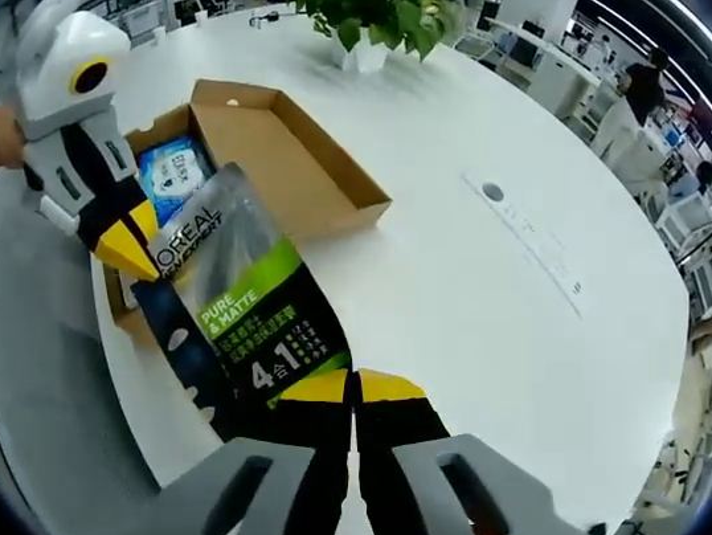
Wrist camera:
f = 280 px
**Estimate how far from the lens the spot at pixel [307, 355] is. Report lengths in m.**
That's 0.139 m.

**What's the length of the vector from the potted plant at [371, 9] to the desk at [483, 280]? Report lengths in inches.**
It comes to 21.4 in.

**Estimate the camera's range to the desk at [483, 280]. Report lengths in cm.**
32.8 cm or so.

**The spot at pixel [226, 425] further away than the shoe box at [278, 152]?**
No.

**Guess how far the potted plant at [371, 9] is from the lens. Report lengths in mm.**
Approximately 377 mm.

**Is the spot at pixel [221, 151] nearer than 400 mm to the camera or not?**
Yes.

